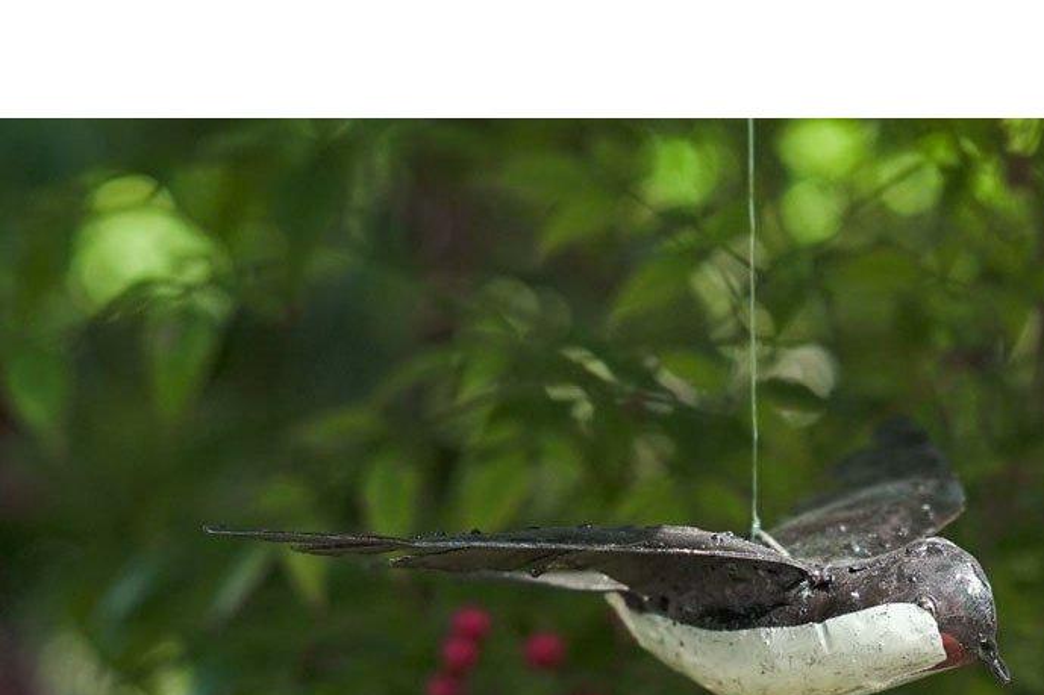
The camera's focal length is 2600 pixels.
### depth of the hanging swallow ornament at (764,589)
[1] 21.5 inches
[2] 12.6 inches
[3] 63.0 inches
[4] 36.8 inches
[1]

